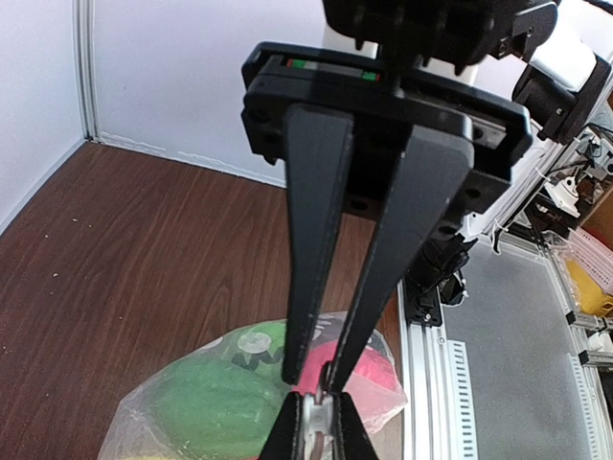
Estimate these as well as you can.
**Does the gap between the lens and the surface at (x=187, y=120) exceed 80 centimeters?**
no

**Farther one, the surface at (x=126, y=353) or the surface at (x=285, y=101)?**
the surface at (x=126, y=353)

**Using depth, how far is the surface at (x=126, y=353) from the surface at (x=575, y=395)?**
82.5 centimeters

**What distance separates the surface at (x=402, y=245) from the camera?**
8.3 centimeters

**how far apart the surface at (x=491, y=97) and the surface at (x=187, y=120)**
64.8 centimeters

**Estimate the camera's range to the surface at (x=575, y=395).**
47.5 centimeters

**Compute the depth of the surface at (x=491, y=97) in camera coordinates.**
8.8 centimeters

